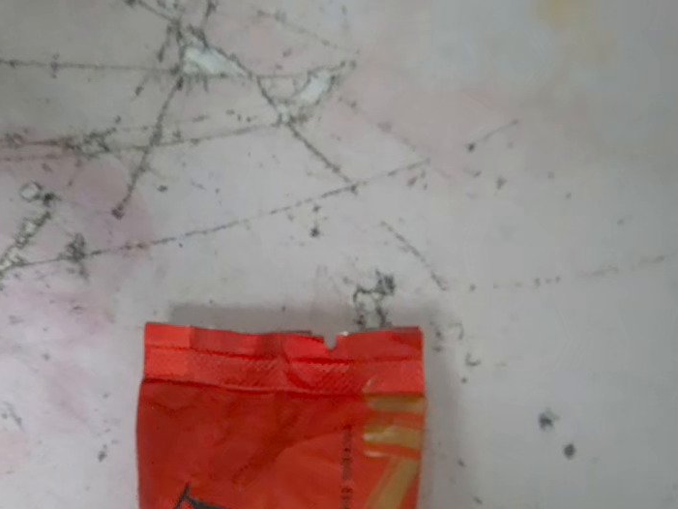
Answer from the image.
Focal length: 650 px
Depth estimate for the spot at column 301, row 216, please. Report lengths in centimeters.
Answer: Close to 13.8 cm.
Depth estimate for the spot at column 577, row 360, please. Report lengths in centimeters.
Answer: Close to 13.4 cm.
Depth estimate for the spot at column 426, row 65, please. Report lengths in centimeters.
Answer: Close to 14.5 cm.
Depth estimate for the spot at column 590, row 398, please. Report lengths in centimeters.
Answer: Close to 13.2 cm.
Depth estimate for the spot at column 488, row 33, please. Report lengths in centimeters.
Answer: Close to 14.6 cm.
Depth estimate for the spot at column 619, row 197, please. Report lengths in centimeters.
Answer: Close to 14.0 cm.
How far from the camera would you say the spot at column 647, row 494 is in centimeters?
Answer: Looks like 12.9 cm.
